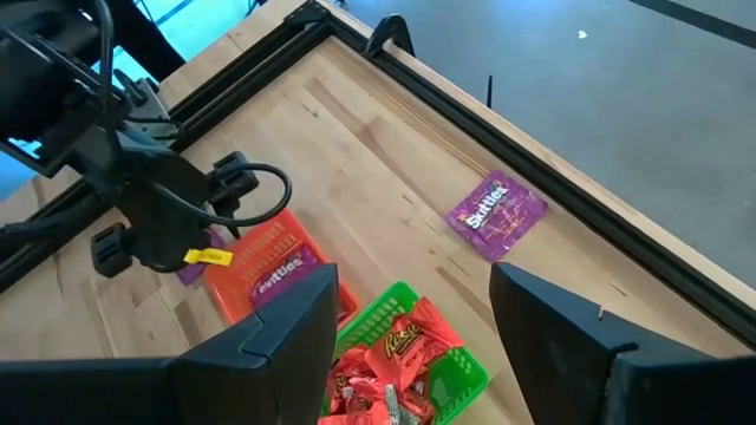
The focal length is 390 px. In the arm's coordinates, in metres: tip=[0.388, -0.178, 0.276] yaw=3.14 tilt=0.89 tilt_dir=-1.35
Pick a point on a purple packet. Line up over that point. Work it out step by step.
Purple packet: at (502, 208)
Going straight down, the gripper lands at: (478, 371)
Error right in the picture ≈ 0.041 m
Error up in the picture ≈ 0.164 m
Picture right, in the arm's axes = (cos(yaw), sin(yaw)) = (cos(3.14), sin(3.14)) = (-1.000, 0.002)
Picture up, in the arm's axes = (-sin(yaw), cos(yaw)) = (-0.002, -1.000)
Move = error right × picture right + error up × picture up = 0.041 × (-1.000, 0.002) + 0.164 × (-0.002, -1.000) = (-0.041, -0.164) m
Goal = tip + move = (0.388, -0.178) + (-0.041, -0.164) = (0.347, -0.342) m
Length of the move = √((-0.041)² + (-0.164)²) = 0.169 m
Already lined up (within 0.02 m)? 0.169 ≥ 0.02, so no
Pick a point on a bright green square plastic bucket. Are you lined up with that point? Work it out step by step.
Bright green square plastic bucket: at (457, 378)
Going straight down, the gripper lands at: (478, 371)
Error right in the picture ≈ -0.021 m
Error up in the picture ≈ -0.001 m
Picture right, in the arm's axes = (cos(yaw), sin(yaw)) = (cos(3.14), sin(3.14)) = (-1.000, 0.002)
Picture up, in the arm's axes = (-sin(yaw), cos(yaw)) = (-0.002, -1.000)
Move = error right × picture right + error up × picture up = -0.021 × (-1.000, 0.002) + (-0.001) × (-0.002, -1.000) = (0.021, 0.001) m
Goal = tip + move = (0.388, -0.178) + (0.021, 0.001) = (0.409, -0.177) m
Length of the move = √(0.021² + 0.001²) = 0.021 m
Lined up (within 0.02 m)? 0.021 ≥ 0.02, so no
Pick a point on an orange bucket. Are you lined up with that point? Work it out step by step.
Orange bucket: at (277, 252)
Going straight down, the gripper lands at: (478, 371)
Error right in the picture ≈ -0.214 m
Error up in the picture ≈ 0.138 m
Picture right, in the arm's axes = (cos(yaw), sin(yaw)) = (cos(3.14), sin(3.14)) = (-1.000, 0.002)
Picture up, in the arm's axes = (-sin(yaw), cos(yaw)) = (-0.002, -1.000)
Move = error right × picture right + error up × picture up = -0.214 × (-1.000, 0.002) + 0.138 × (-0.002, -1.000) = (0.214, -0.138) m
Goal = tip + move = (0.388, -0.178) + (0.214, -0.138) = (0.602, -0.316) m
Length of the move = √(0.214² + (-0.138)²) = 0.255 m
Lined up (within 0.02 m)? 0.255 ≥ 0.02, so no
